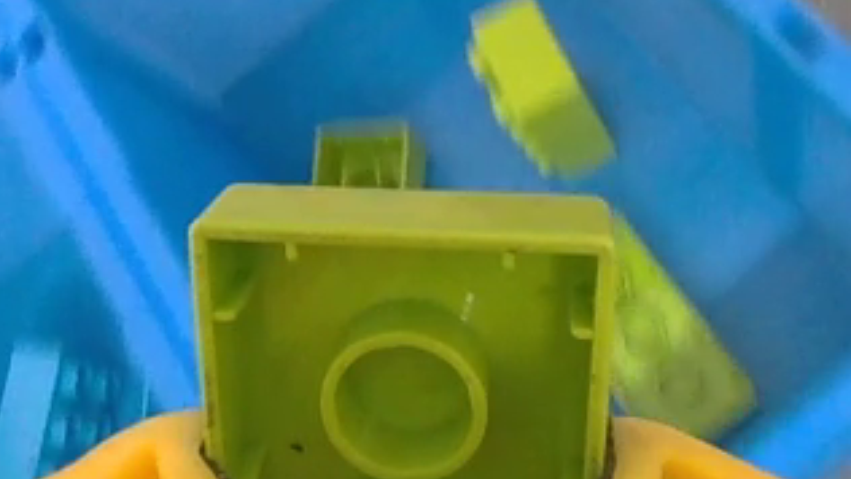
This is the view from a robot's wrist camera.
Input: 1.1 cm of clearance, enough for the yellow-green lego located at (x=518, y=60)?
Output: nope
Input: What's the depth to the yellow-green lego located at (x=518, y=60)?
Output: That's 28.6 cm.
